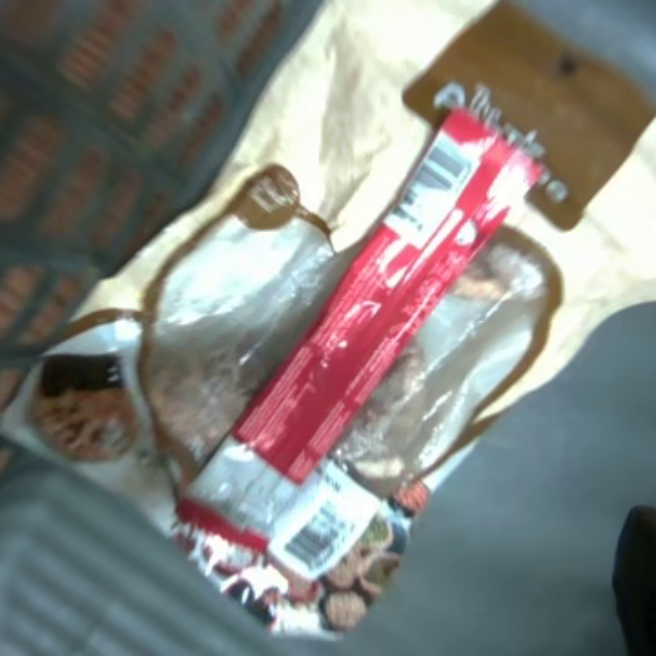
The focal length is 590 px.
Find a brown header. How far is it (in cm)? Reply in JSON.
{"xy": [545, 110], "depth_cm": 19.1}
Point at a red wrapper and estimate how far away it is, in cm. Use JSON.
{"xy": [381, 310], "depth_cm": 18.5}
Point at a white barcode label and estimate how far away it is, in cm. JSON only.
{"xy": [327, 534], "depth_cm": 19.8}
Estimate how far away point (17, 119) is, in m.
0.120
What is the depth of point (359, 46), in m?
0.194
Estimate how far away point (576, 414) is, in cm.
21.5
